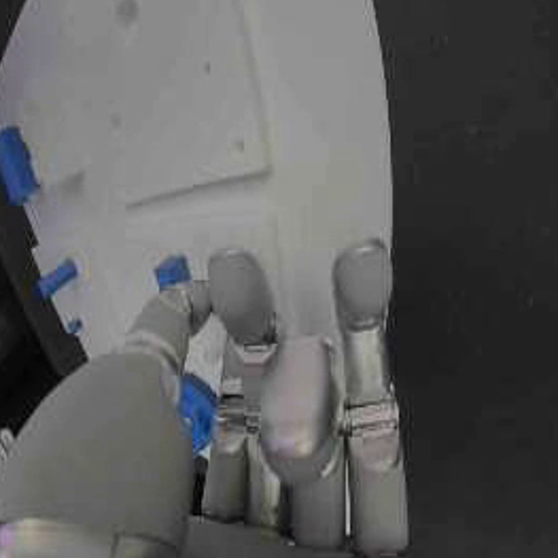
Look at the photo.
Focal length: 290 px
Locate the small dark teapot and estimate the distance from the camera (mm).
I don't see a small dark teapot.
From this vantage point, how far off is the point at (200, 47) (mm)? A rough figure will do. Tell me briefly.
The point at (200, 47) sits about 111 mm away.
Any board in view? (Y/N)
Y
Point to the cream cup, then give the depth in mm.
No cream cup in view, so I can't say.
